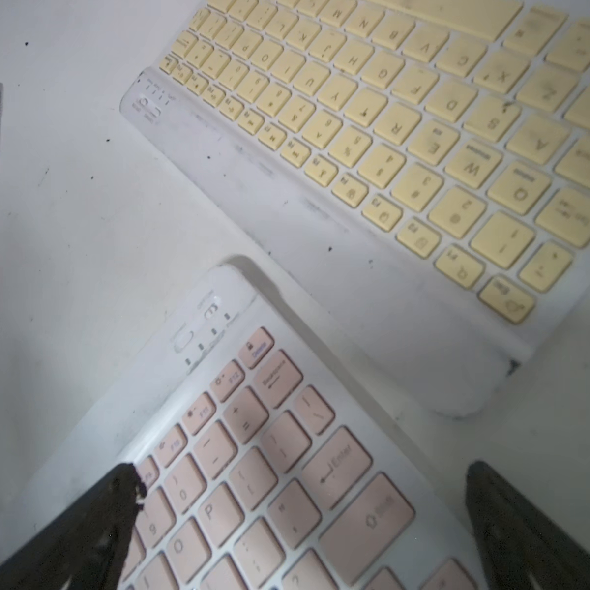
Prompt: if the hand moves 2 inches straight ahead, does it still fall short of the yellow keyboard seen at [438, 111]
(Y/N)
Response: Y

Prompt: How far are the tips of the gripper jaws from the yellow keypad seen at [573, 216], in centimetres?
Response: 10.9 centimetres

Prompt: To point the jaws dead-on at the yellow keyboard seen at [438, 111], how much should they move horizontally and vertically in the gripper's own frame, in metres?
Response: right by 0.050 metres, up by 0.088 metres

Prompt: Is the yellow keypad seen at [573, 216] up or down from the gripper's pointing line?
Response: up

